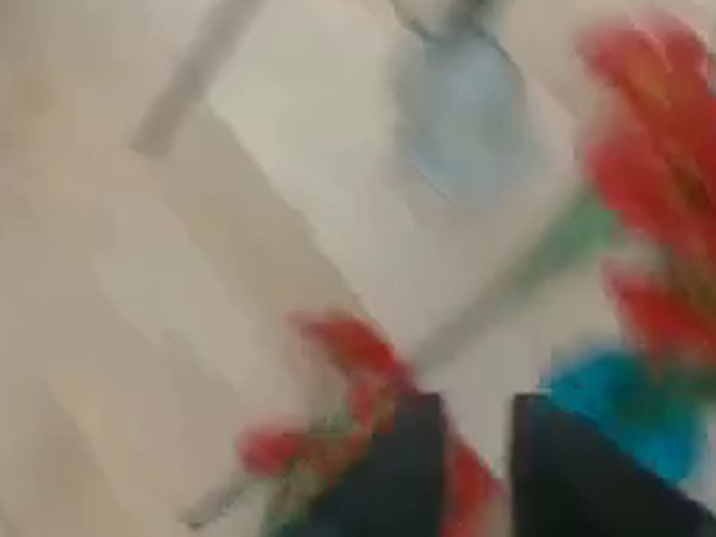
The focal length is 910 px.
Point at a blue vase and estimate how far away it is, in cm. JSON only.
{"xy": [602, 387], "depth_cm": 27.4}
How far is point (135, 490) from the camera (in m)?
0.409
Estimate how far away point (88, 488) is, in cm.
41.2
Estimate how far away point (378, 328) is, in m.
0.425
